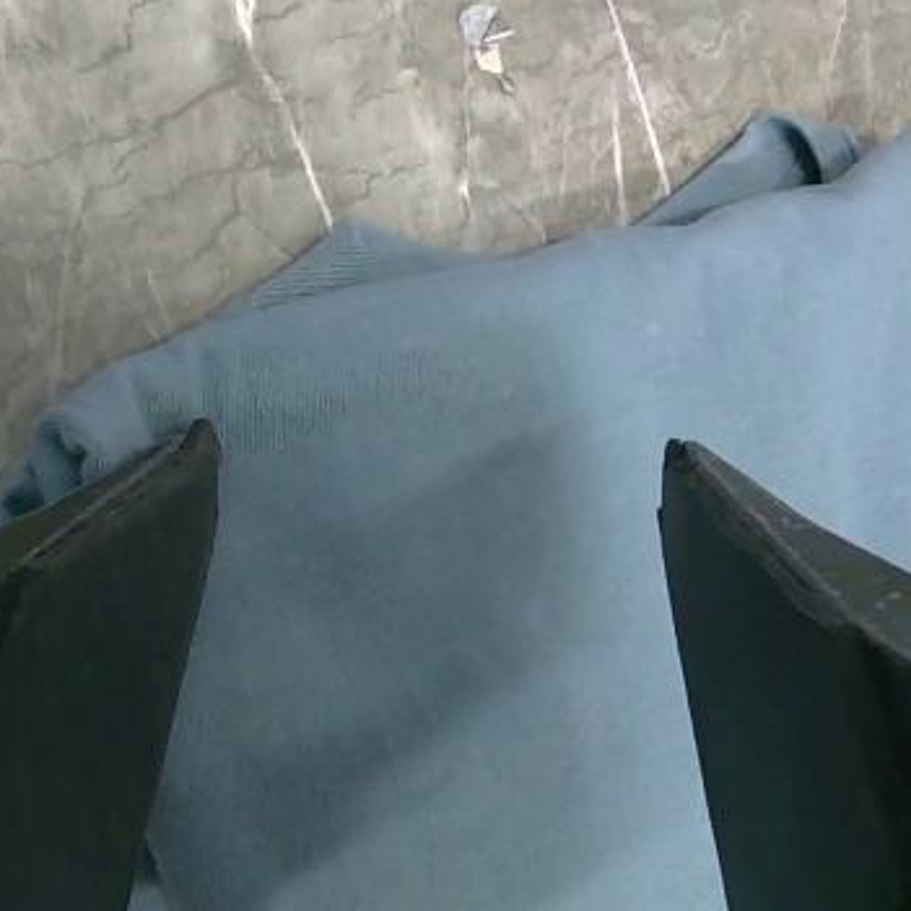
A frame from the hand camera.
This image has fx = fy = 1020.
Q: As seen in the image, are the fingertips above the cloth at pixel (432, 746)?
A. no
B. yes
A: B
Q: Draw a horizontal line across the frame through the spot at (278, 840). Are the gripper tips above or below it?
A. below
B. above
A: B
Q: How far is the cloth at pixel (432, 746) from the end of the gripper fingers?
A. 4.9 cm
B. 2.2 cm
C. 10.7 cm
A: A
